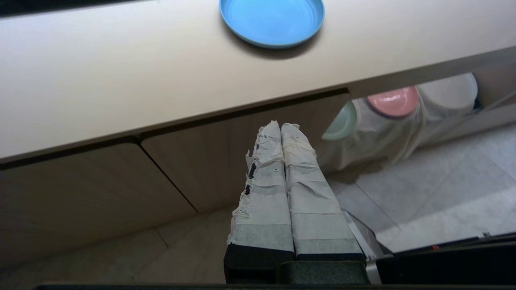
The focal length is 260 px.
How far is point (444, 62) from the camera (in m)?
0.512
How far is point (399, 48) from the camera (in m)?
0.508
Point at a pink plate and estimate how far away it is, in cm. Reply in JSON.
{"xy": [395, 103], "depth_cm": 95.0}
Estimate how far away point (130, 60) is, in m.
0.451
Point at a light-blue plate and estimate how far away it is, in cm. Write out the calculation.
Location: (275, 23)
Edges: (227, 24), (321, 24)
Span in the image = 321 - 227 = 94 px
True span ~ 17.6 cm
Depth = focal length * true span / span in the image = 260 * 17.6 / 94 = 48.7 cm
